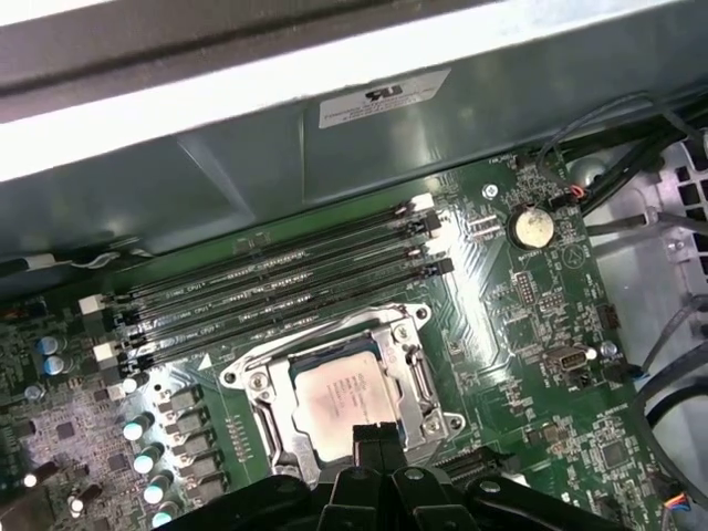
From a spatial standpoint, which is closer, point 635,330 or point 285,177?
point 285,177

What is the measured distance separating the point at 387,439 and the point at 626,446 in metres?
0.157

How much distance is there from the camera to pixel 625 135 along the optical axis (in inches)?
9.55

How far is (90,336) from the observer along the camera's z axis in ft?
0.594

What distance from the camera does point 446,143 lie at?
0.167 metres

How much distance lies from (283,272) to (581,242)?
0.151 m

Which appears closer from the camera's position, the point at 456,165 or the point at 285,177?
the point at 285,177

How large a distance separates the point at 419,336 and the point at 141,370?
128mm

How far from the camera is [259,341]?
0.203 m

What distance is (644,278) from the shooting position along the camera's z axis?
0.242 meters

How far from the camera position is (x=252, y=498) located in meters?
0.098

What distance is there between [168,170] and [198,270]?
0.099 meters

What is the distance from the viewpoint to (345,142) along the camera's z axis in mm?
125

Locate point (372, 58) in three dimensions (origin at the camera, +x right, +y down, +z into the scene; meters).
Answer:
(0.003, -0.029, 0.060)

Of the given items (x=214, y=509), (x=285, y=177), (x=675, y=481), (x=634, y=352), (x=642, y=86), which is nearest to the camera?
(x=214, y=509)

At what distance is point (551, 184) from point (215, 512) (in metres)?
0.208

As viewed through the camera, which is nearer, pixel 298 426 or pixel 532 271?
pixel 298 426

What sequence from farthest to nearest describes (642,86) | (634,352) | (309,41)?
(634,352), (642,86), (309,41)

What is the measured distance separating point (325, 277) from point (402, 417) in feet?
0.242

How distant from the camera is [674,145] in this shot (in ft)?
0.755

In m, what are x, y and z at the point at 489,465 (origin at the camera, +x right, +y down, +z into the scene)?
(0.065, 0.092, 0.205)

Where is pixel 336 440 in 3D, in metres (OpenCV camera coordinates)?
(-0.007, 0.077, 0.198)

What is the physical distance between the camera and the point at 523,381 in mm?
217
